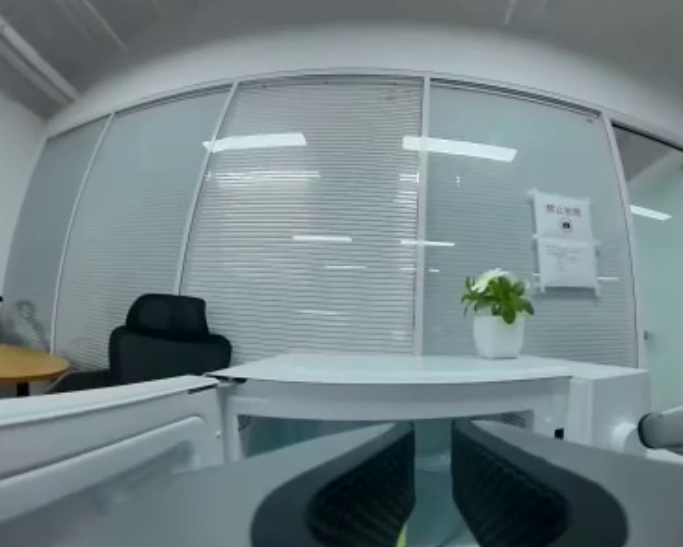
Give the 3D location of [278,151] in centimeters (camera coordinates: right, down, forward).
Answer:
(-32.3, -58.0, 135.2)

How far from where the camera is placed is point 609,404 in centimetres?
16.7

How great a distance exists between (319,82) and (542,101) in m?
1.255

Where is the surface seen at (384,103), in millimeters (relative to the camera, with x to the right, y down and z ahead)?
(172, -873, 1319)

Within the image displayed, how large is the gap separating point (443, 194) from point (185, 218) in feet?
4.014

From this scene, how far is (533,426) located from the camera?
204mm

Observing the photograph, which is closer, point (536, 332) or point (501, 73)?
point (536, 332)

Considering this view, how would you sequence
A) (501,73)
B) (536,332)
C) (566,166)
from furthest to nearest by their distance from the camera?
(501,73), (566,166), (536,332)

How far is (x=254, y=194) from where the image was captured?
4.331ft

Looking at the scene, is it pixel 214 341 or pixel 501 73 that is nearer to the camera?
pixel 214 341

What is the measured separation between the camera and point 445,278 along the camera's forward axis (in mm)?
1076

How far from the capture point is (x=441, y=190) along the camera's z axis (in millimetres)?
1160

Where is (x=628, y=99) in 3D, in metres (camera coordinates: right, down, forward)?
(1.798, -1.271, 1.059)

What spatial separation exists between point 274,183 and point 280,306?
0.559 meters

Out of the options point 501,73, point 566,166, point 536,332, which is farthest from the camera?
point 501,73

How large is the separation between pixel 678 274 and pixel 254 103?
264.4 centimetres

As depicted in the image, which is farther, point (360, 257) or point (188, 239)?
point (188, 239)

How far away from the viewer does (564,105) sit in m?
1.138

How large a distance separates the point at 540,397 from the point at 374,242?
0.987 meters

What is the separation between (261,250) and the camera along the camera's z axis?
1251 mm

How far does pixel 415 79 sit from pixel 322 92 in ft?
1.635

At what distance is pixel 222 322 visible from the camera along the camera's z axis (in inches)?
48.02

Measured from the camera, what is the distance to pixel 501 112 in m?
1.196
